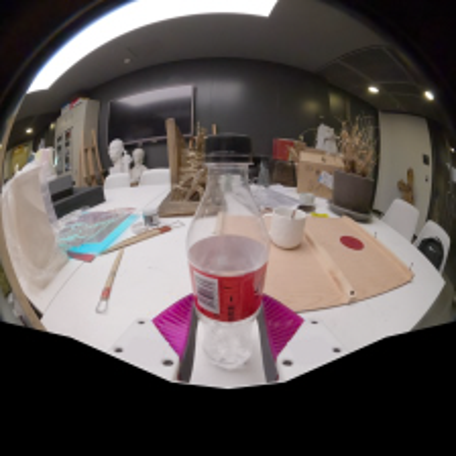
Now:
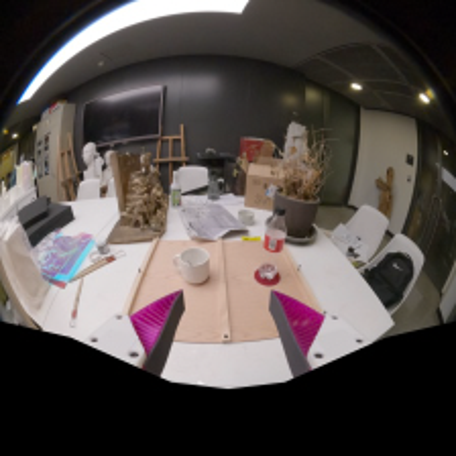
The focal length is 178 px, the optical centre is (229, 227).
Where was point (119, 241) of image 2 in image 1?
[172, 213]
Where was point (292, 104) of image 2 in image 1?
[316, 109]
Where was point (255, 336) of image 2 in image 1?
[371, 292]
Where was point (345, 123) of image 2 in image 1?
[365, 127]
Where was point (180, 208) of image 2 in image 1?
[232, 193]
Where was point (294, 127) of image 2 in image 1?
[323, 129]
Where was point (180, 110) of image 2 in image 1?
[211, 112]
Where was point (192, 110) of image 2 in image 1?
[223, 112]
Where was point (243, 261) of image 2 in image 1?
[324, 231]
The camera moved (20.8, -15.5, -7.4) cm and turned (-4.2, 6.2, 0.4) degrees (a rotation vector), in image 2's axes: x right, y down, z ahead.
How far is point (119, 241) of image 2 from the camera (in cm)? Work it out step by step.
Same point in image 1: (172, 213)
Lens distortion: too large to triangulate
Estimated depth: about 66.1 cm
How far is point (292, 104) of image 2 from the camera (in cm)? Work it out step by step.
Same point in image 1: (316, 109)
Lens distortion: too large to triangulate
Estimated depth: about 225.3 cm
